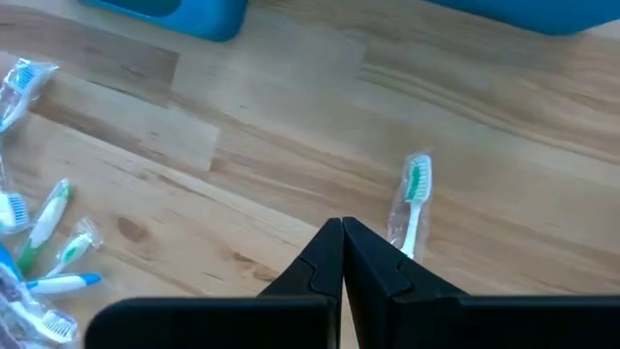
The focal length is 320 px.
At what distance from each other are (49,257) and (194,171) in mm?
176

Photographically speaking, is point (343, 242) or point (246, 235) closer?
point (343, 242)

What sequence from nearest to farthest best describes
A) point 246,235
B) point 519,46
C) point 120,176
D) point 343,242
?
point 343,242
point 519,46
point 246,235
point 120,176

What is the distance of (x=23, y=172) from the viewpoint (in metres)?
0.285

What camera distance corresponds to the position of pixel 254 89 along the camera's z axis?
0.222 m

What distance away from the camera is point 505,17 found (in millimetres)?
169

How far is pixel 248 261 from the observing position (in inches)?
9.28

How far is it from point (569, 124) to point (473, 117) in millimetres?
51

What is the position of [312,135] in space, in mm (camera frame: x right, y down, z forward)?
(-3, -27, 214)

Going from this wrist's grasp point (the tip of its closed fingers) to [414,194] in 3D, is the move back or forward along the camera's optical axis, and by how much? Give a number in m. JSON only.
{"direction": "forward", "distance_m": 0.091}

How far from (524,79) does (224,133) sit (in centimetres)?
19.6

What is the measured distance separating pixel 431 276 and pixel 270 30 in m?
0.200

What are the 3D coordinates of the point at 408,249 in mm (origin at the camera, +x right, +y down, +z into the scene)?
(60, 49, 204)

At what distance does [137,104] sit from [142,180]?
6.1cm

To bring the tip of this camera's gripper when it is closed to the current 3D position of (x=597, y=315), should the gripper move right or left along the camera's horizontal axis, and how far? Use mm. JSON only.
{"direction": "right", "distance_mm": 21}

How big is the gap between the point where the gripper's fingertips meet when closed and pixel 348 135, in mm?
109

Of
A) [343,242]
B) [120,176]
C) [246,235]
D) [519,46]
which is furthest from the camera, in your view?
[120,176]

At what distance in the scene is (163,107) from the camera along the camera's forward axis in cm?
24.2

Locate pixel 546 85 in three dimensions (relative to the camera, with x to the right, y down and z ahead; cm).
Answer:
(13.1, -5.0, 17.7)

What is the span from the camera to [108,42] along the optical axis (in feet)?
0.818

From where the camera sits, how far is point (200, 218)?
0.243 m

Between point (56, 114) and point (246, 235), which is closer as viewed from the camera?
point (246, 235)

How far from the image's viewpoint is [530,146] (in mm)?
182

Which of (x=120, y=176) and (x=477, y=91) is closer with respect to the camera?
(x=477, y=91)

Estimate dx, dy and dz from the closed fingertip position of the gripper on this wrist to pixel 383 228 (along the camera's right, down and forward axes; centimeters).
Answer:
(3.4, 1.7, 9.9)

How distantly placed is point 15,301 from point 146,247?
13.5 cm

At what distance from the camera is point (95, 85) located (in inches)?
10.11
